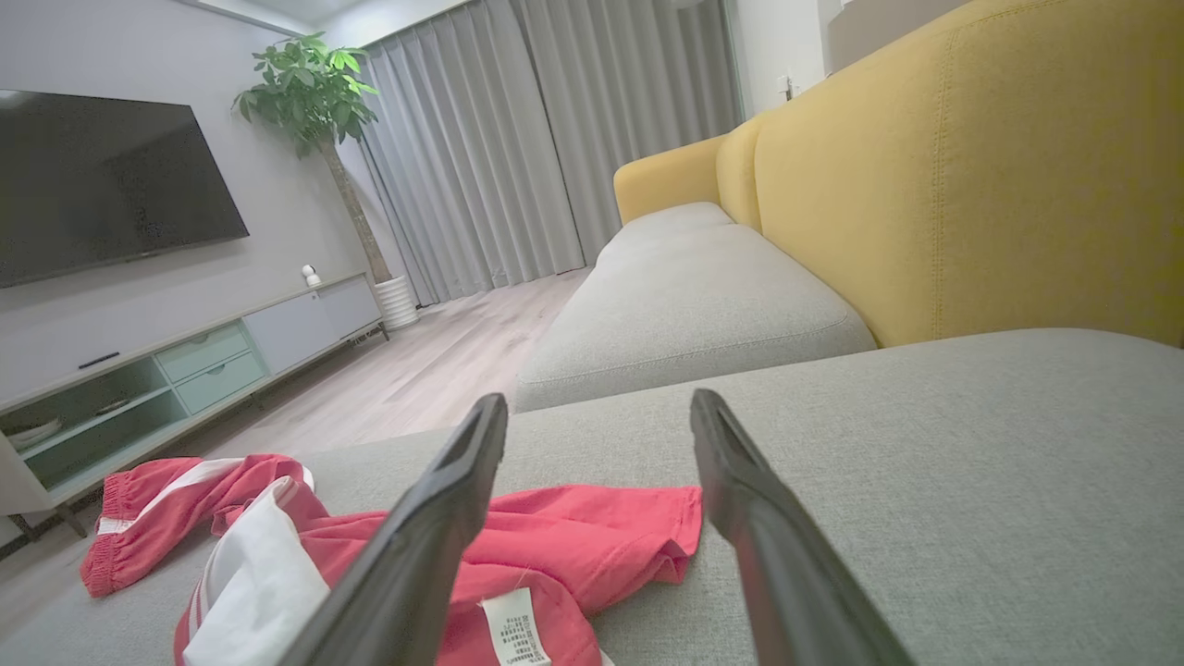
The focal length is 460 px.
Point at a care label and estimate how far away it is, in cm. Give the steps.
Location: (515, 629)
Endpoints: (492, 640), (535, 626)
Apparent size = √((535 − 492)² + (640 − 626)²) = 45 px
Physical size ≈ 2.1 cm
Distance = focal length × physical size / apparent size = 460 × 2.1 / 45 = 21.5 cm
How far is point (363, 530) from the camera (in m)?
0.278
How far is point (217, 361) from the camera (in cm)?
204.7
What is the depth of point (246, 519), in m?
0.222
